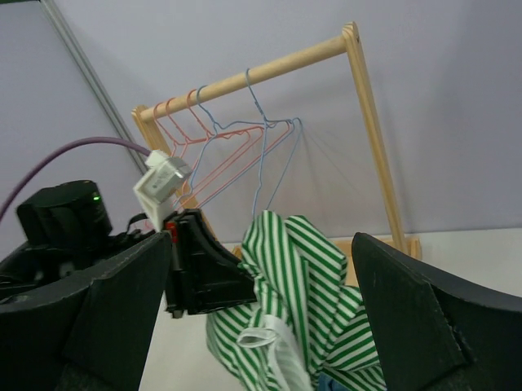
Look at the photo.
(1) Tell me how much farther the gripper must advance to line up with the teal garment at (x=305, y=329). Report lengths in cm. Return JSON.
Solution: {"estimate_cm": 1.2}
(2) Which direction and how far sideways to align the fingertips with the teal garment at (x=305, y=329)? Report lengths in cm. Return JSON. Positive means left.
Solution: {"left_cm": -3.8}
